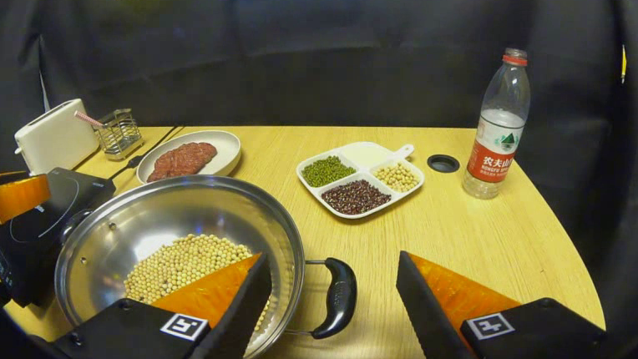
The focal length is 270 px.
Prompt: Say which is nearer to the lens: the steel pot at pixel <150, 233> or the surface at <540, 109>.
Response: the steel pot at pixel <150, 233>

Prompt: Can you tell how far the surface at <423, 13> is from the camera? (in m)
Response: 0.406 m

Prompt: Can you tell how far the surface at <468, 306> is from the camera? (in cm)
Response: 8.7 cm

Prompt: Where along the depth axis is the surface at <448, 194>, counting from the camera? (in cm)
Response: 35.9 cm

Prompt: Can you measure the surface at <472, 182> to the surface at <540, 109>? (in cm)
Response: 35.7 cm

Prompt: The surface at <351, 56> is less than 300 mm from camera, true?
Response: no

